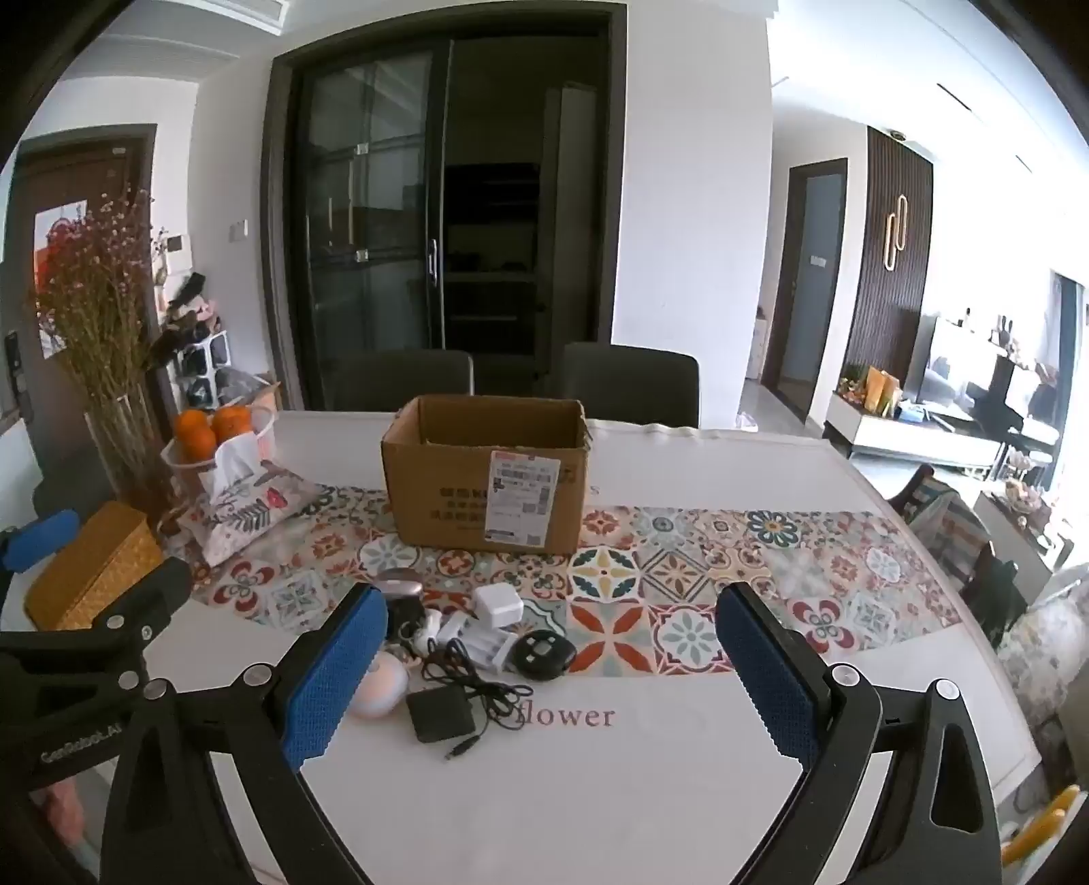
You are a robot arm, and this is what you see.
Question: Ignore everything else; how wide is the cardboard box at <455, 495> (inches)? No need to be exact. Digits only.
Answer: 9

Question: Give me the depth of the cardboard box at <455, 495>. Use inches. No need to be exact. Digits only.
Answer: 19

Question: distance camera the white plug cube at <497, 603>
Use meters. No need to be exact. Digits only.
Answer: 0.41

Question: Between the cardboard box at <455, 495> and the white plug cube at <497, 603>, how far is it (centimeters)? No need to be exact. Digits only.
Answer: 13

